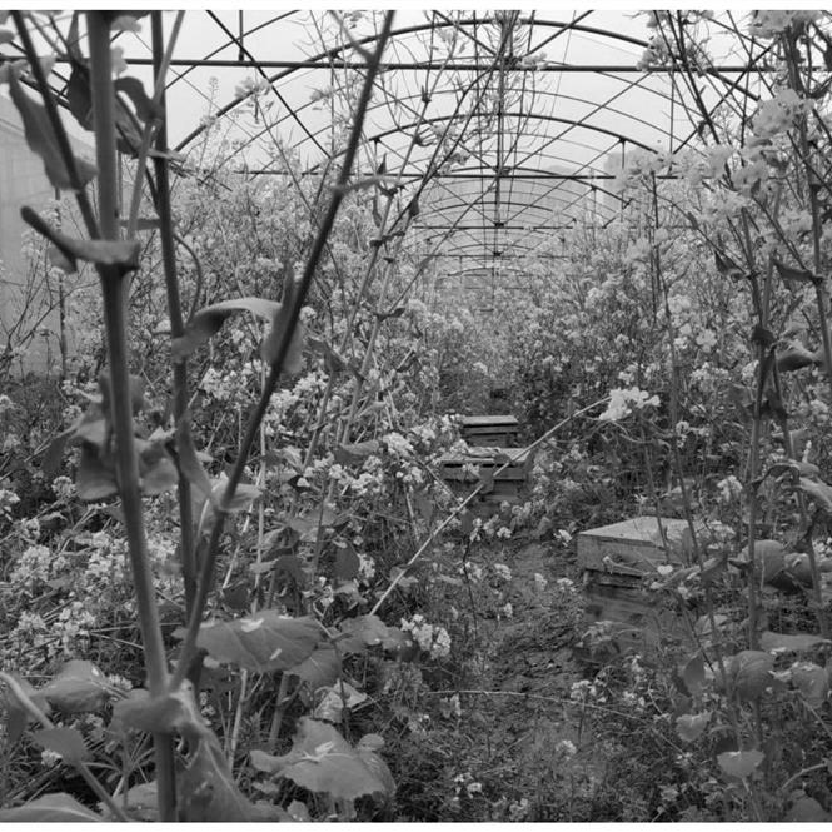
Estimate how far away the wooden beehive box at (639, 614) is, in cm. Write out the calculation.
Endpoints: (588, 613), (688, 617)
Physical size ≈ 35.6 cm
Size in pixels = √((688 - 588)² + (617 - 613)²) = 100 px
Focal length ≈ 840 px
Depth = focal length × physical size / size in pixels = 840 × 35.6 / 100 = 299.0 cm
